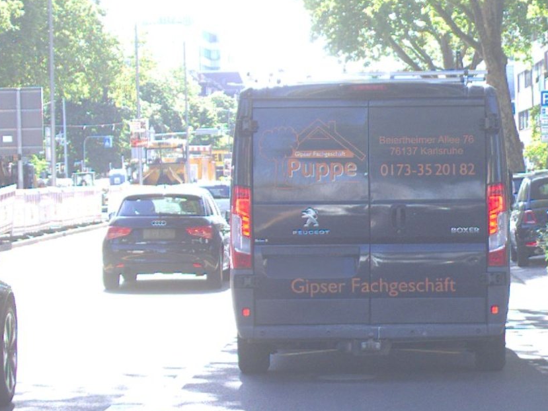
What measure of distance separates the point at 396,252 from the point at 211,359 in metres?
3.04

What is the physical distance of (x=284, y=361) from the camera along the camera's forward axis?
651 inches

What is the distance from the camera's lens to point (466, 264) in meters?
15.8

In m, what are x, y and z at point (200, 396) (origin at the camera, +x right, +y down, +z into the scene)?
(-0.50, 1.29, 15.37)

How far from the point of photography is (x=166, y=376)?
17.0 meters

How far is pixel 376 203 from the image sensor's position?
52.0 feet

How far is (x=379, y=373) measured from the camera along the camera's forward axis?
17.0 m

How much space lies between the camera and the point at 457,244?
15799 mm

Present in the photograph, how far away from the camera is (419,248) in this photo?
15790 mm

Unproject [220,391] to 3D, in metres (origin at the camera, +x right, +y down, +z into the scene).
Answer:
(-0.37, 1.29, 15.83)

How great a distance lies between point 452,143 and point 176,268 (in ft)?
51.4

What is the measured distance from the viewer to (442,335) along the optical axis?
15.7 metres

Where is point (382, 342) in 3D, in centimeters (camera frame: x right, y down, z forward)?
(75, 95, 1573)

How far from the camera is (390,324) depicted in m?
15.9
